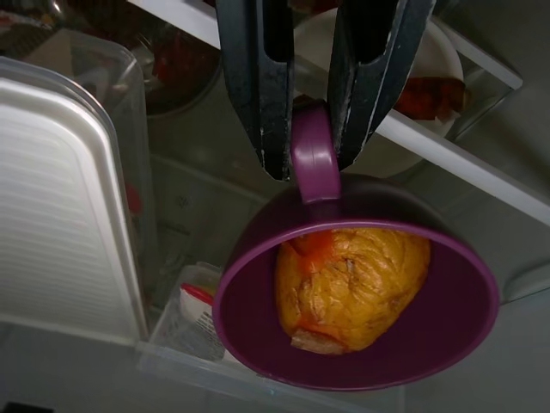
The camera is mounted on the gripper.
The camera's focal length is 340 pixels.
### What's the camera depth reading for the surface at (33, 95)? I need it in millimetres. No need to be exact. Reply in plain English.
The photo places the surface at (33, 95) at a depth of 121 mm.

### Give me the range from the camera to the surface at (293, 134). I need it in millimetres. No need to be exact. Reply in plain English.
The surface at (293, 134) is at a depth of 92 mm.

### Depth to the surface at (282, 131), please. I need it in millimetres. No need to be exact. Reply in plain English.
The scene depth at the surface at (282, 131) is 85 mm.

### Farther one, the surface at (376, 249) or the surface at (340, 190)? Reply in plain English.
Of the pair the surface at (376, 249) and the surface at (340, 190), the one farther out is the surface at (376, 249).

